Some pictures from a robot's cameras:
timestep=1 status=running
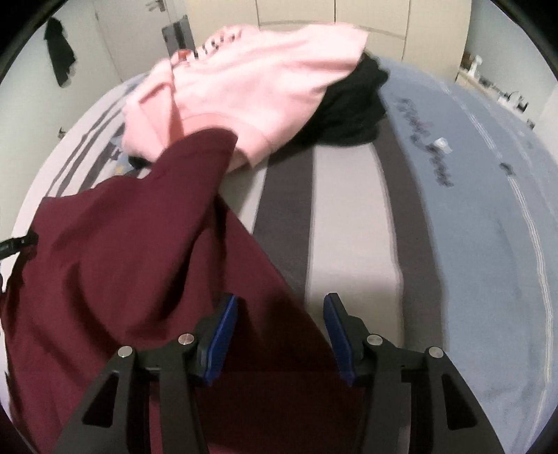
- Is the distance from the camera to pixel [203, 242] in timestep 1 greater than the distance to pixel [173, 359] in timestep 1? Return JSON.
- {"result": true}
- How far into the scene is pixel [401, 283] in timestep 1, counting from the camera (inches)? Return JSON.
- {"result_in": 4.3}
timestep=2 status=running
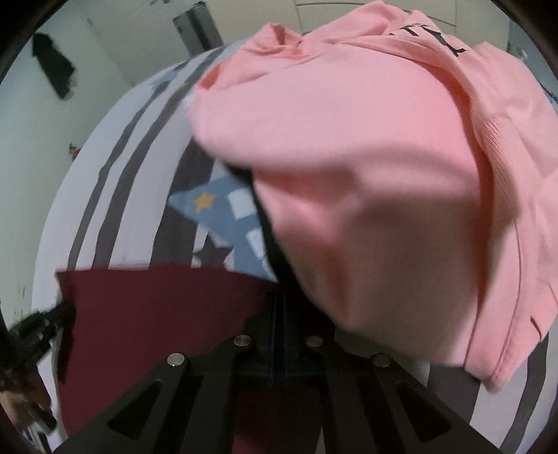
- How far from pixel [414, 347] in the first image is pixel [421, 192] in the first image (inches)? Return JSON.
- {"result_in": 4.4}
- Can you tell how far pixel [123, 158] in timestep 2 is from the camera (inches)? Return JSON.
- {"result_in": 7.9}
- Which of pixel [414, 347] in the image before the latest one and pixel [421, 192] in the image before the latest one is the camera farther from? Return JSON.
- {"result": "pixel [421, 192] in the image before the latest one"}
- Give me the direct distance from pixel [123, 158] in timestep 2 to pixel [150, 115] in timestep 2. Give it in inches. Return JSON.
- {"result_in": 3.5}
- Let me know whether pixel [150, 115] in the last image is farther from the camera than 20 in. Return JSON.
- {"result": false}
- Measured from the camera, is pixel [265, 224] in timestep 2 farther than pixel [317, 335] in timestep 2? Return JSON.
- {"result": true}
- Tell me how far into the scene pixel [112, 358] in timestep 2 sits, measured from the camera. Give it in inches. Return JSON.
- {"result_in": 4.4}
